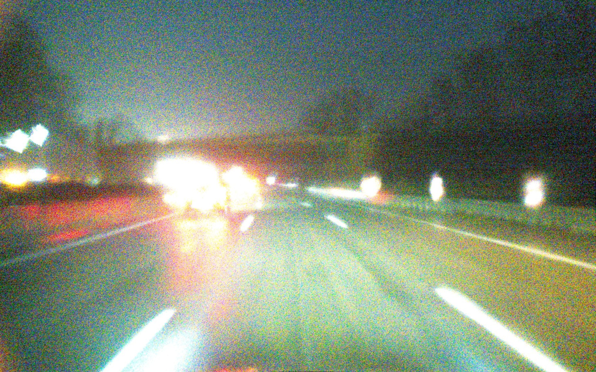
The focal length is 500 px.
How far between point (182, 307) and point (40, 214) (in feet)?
29.9

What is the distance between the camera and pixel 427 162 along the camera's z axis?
97.2ft

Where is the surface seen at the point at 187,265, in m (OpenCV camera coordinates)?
(-2.21, 1.50, 9.55)

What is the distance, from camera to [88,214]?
1673cm

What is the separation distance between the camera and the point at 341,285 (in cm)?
771

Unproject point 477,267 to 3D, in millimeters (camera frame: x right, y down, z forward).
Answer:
(3287, 1523, 9414)

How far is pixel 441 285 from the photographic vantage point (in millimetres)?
7603

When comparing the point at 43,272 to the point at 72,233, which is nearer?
the point at 43,272

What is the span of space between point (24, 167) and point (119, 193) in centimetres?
1835

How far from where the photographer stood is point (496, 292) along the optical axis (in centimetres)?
735

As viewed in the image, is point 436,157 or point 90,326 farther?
point 436,157

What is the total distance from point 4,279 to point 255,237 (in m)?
7.36

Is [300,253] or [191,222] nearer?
[300,253]

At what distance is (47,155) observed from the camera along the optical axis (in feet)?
128

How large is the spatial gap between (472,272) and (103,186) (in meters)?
19.5

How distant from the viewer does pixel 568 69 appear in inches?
1128

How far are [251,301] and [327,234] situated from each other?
9.21m

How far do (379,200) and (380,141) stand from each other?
16325 millimetres

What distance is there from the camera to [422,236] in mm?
15207

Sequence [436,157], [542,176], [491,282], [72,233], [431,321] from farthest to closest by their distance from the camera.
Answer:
[436,157] > [542,176] > [72,233] > [491,282] > [431,321]

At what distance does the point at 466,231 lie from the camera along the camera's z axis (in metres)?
16.9

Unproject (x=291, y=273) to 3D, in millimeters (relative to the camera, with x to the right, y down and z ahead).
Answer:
(-189, 1504, 8710)

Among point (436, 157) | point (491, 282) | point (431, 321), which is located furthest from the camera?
point (436, 157)
